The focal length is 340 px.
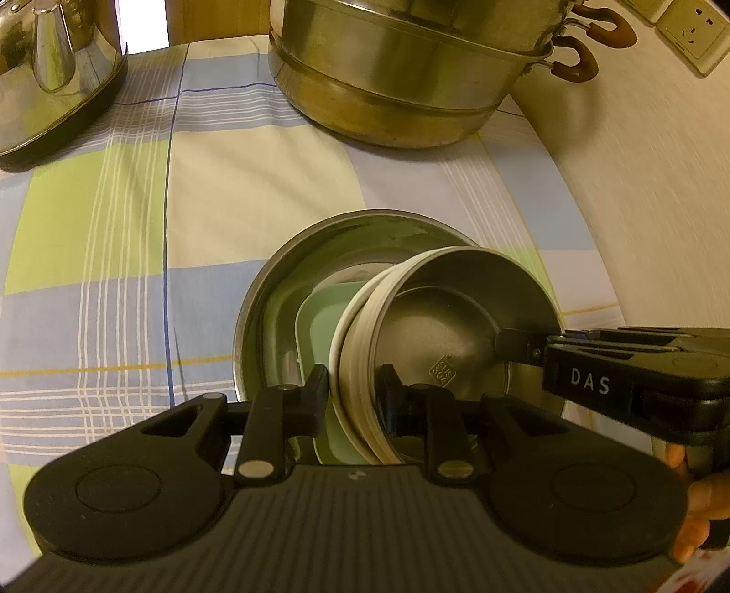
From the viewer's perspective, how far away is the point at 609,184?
326 mm

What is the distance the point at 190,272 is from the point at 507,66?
0.987 feet

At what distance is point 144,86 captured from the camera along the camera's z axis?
289 mm

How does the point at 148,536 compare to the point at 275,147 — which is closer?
the point at 148,536

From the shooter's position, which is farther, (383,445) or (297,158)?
(297,158)

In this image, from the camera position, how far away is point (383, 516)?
4.9 centimetres

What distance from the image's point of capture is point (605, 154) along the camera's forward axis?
0.319m

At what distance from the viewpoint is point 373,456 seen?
0.432ft

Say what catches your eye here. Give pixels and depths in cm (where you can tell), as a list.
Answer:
- checked cloth (138, 237): 23.1 cm
- small round bowl (446, 320): 19.6 cm
- white wall socket (694, 33)

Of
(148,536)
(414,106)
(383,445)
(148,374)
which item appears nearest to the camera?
(148,536)

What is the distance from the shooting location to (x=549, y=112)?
15.08 inches

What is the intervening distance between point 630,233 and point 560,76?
20.9 cm

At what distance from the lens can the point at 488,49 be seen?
190mm

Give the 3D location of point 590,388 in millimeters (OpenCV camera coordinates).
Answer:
(95, 40, 113)

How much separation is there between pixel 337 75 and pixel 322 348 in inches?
8.26

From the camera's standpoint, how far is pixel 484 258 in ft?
0.544

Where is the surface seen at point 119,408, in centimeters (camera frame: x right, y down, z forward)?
(-16.8, 8.2, 18.4)

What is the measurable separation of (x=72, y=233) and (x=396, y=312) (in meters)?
0.279
